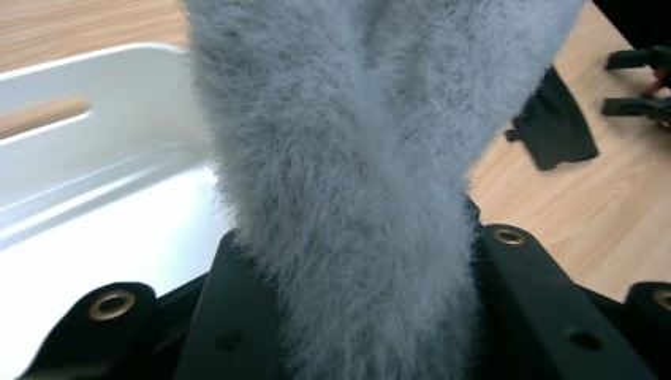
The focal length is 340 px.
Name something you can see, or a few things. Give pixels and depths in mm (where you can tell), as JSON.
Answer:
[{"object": "grey mitten", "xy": [356, 173]}, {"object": "white bin", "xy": [95, 173], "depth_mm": 237}]

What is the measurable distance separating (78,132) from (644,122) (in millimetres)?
600

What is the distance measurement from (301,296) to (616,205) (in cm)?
43.8

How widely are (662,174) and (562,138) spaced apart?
16.0 cm

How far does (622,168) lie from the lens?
1.293 ft

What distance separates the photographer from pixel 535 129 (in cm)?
36.0

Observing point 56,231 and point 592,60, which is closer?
point 56,231

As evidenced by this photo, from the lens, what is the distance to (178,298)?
0.069 m

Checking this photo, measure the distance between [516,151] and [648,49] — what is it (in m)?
0.239

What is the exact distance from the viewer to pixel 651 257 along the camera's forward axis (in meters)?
0.356

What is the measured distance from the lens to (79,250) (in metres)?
0.218

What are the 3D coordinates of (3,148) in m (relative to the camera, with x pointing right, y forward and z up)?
(-0.175, 0.181, 0.022)

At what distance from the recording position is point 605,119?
1.373 feet

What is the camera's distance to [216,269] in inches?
2.68

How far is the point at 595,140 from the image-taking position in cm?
39.9

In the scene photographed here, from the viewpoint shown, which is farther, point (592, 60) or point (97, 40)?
point (592, 60)

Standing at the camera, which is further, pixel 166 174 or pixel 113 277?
pixel 166 174

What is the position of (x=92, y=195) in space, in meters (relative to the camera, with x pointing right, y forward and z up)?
(-0.165, 0.232, -0.004)
